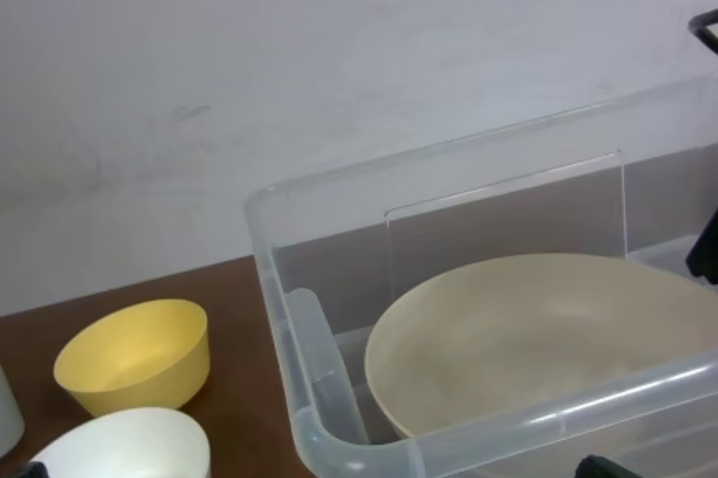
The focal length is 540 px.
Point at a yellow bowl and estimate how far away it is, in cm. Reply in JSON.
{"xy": [136, 361], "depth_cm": 44.6}
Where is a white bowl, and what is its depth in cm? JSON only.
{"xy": [128, 463], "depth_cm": 33.9}
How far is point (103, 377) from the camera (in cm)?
42.6
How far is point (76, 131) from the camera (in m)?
0.556
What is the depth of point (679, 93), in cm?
38.7
